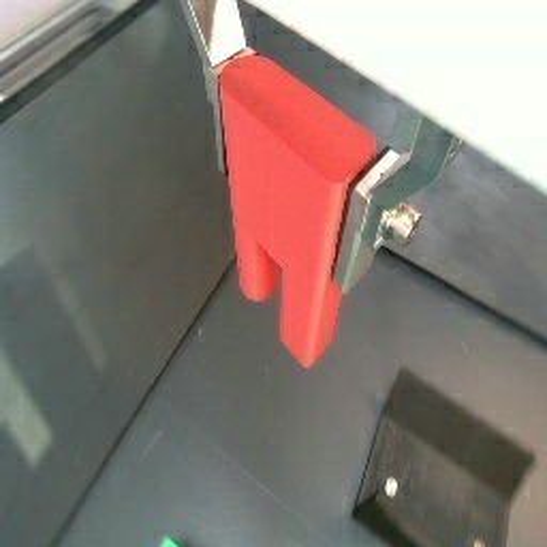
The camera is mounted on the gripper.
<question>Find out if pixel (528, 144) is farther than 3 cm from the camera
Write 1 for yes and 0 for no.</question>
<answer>1</answer>
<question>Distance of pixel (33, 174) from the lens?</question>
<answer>Roughly 0.272 m.</answer>
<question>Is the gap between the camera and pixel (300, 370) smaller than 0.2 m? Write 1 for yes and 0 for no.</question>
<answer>0</answer>
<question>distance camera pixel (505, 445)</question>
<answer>Somewhere near 0.288 m.</answer>
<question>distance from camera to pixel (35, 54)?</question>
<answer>That's 0.659 m.</answer>
